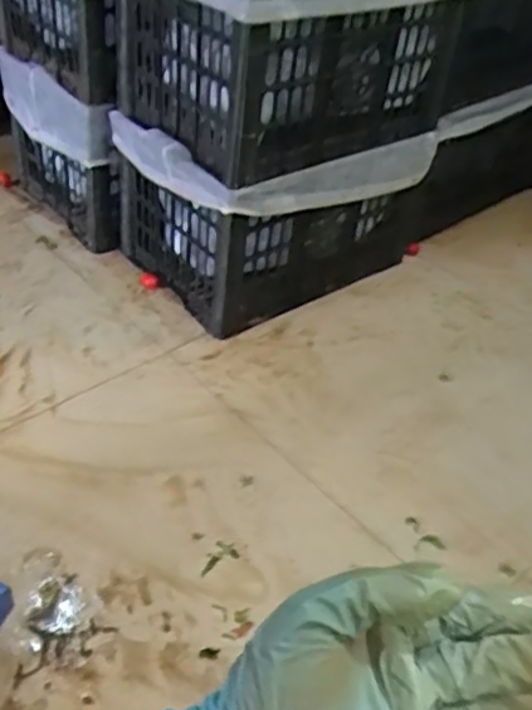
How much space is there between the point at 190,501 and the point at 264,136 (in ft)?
1.708

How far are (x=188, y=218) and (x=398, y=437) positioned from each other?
1.569ft

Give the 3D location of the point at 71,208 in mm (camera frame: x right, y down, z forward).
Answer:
(-378, -284, 1378)

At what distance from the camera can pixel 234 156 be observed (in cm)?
99.4

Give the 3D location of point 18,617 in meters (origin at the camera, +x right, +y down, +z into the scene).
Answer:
(-0.282, 0.298, 0.826)

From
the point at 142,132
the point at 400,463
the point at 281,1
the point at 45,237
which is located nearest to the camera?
the point at 281,1

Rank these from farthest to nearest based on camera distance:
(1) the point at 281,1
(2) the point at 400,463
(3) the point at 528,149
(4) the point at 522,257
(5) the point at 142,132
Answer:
(3) the point at 528,149, (4) the point at 522,257, (5) the point at 142,132, (2) the point at 400,463, (1) the point at 281,1

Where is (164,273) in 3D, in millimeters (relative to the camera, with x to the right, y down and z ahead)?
(-181, -144, 1270)

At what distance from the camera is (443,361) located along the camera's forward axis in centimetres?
118.2

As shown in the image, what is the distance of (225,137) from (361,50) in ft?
0.817

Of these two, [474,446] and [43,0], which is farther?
[43,0]

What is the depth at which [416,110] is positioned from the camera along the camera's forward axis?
1.226m

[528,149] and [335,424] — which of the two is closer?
[335,424]

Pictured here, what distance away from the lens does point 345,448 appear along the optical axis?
1.061 m

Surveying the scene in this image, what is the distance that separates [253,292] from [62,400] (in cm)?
36.5

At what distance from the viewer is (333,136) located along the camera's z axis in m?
1.132

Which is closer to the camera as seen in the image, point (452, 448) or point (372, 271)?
point (452, 448)

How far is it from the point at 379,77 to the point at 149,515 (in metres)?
0.741

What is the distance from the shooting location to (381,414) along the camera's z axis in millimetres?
1105

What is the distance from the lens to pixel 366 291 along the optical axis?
1341 mm

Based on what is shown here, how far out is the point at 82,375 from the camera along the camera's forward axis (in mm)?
1090

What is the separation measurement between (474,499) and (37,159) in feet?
3.352

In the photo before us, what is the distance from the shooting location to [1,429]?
1.003 metres
